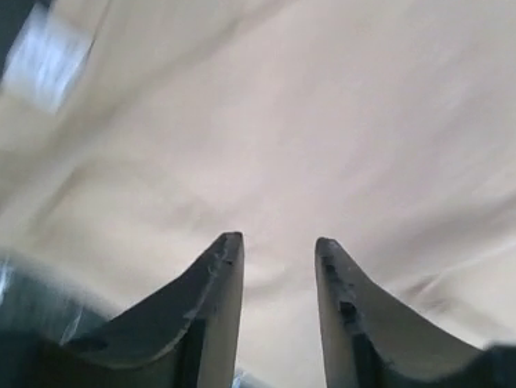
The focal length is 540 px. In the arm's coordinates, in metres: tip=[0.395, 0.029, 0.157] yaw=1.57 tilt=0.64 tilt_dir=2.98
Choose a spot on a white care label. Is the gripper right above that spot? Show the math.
White care label: pixel (50, 51)
Spot straight below the gripper: (252, 153)
Offset right in the image ≈ -0.099 m
Offset up in the image ≈ 0.052 m
Image right, in the arm's axes = (cos(yaw), sin(yaw)) = (cos(1.57), sin(1.57)) = (0.001, 1.000)
Image up, in the arm's axes = (-sin(yaw), cos(yaw)) = (-1.000, 0.001)
Move = offset right × image right + offset up × image up = -0.099 × (0.001, 1.000) + 0.052 × (-1.000, 0.001) = (-0.052, -0.099) m
New position = tip + move = (0.395, 0.029) + (-0.052, -0.099) = (0.343, -0.070) m
Length of the move = √((-0.052)² + (-0.099)²) = 0.112 m
Lined up (within 0.02 m)? 0.112 ≥ 0.02, so no
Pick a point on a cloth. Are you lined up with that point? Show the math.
Cloth: pixel (436, 55)
Spot straight below the gripper: (252, 153)
Offset right in the image ≈ 0.096 m
Offset up in the image ≈ 0.051 m
Image right, in the arm's axes = (cos(yaw), sin(yaw)) = (cos(1.57), sin(1.57)) = (0.001, 1.000)
Image up, in the arm's axes = (-sin(yaw), cos(yaw)) = (-1.000, 0.001)
Move = offset right × image right + offset up × image up = 0.096 × (0.001, 1.000) + 0.051 × (-1.000, 0.001) = (-0.051, 0.096) m
New position = tip + move = (0.395, 0.029) + (-0.051, 0.096) = (0.344, 0.125) m
Length of the move = √((-0.051)² + 0.096²) = 0.109 m
Lined up (within 0.02 m)? 0.109 ≥ 0.02, so no
